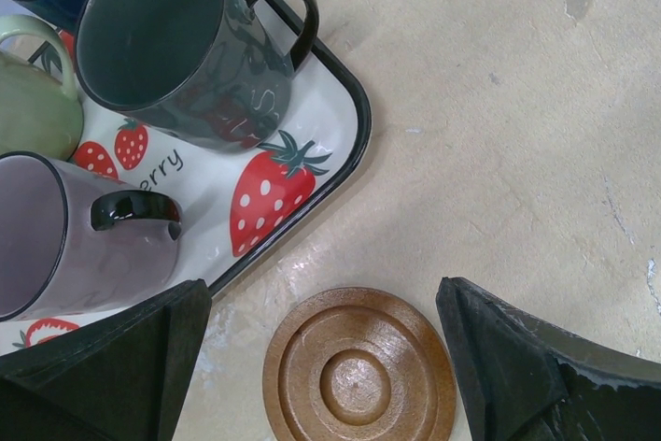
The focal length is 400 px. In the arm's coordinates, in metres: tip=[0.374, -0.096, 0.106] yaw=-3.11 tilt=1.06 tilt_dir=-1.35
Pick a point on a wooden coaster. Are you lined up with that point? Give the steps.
Wooden coaster: at (360, 380)
Going straight down, the gripper lands at: (377, 292)
Offset right in the image: about -0.013 m
Offset up in the image: about -0.049 m
Image right, in the arm's axes = (cos(yaw), sin(yaw)) = (cos(-3.11), sin(-3.11)) = (-1.000, -0.032)
Image up, in the arm's axes = (-sin(yaw), cos(yaw)) = (0.032, -1.000)
Move = offset right * image right + offset up * image up = -0.013 * (-1.000, -0.032) + (-0.049) * (0.032, -1.000) = (0.011, 0.049) m
Target = tip + move = (0.374, -0.096) + (0.011, 0.049) = (0.385, -0.047) m
Distance to move = sqrt(0.011^2 + 0.049^2) = 0.050 m
Lined up (within 0.02 m)? 0.050 >= 0.02, so no
